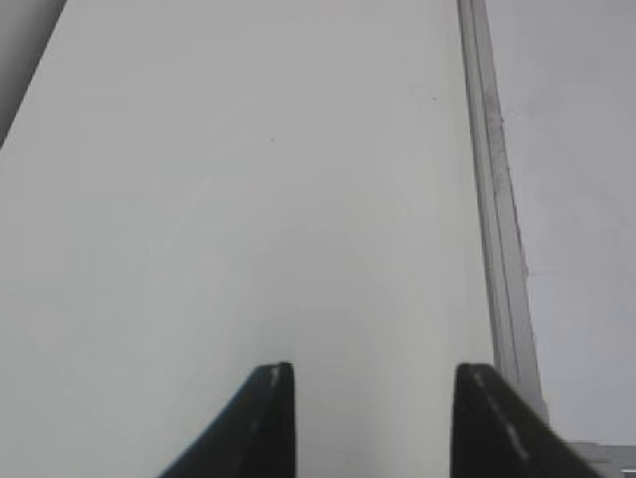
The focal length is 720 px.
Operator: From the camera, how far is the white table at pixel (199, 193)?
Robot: 459 mm
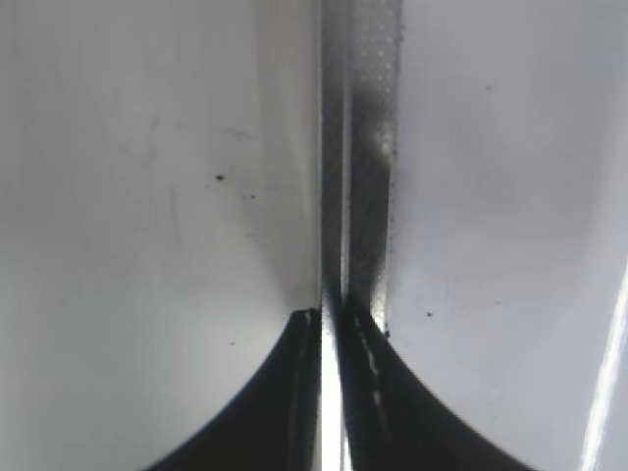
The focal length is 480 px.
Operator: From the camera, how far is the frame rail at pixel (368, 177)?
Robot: 104 mm
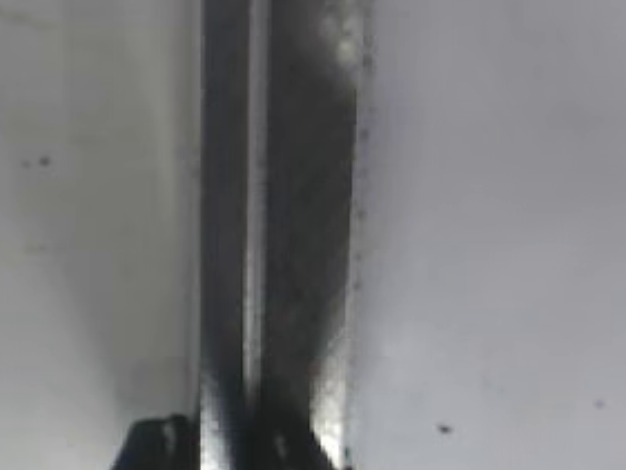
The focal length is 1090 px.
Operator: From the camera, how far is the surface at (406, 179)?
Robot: 108 mm
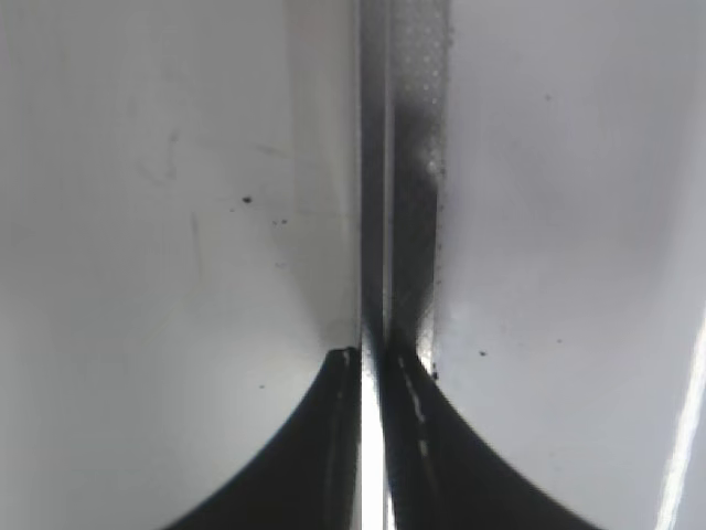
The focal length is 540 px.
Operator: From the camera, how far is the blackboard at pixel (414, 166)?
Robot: 103 mm
